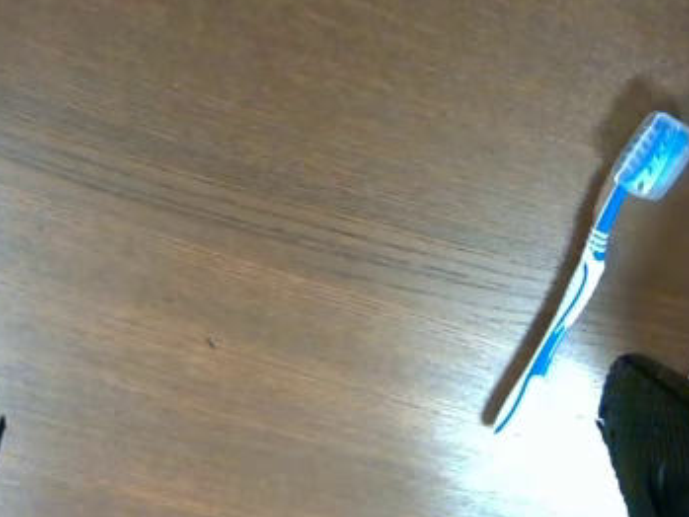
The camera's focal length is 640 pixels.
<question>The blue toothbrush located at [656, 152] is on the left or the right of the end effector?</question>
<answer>My answer: right.</answer>
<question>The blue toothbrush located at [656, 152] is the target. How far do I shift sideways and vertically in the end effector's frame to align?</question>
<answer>Move 6.0 inches right and 1.8 inches down.</answer>
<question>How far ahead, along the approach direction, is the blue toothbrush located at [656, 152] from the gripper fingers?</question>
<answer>Around 7.2 inches forward.</answer>
